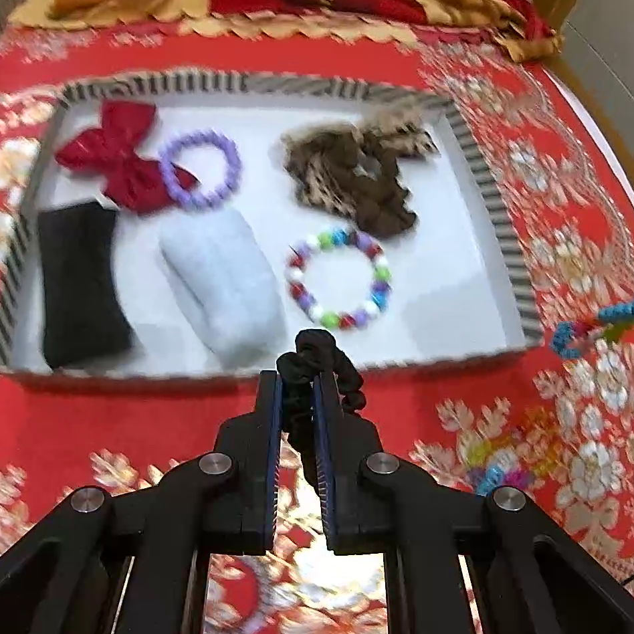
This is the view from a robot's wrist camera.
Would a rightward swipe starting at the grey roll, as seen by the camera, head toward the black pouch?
no
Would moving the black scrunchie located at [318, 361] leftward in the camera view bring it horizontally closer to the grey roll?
yes
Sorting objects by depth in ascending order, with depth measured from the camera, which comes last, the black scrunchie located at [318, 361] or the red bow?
the red bow
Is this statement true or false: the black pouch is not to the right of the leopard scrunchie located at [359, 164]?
true
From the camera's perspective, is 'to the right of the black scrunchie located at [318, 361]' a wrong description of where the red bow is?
yes
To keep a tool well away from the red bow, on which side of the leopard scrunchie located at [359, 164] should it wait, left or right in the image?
right
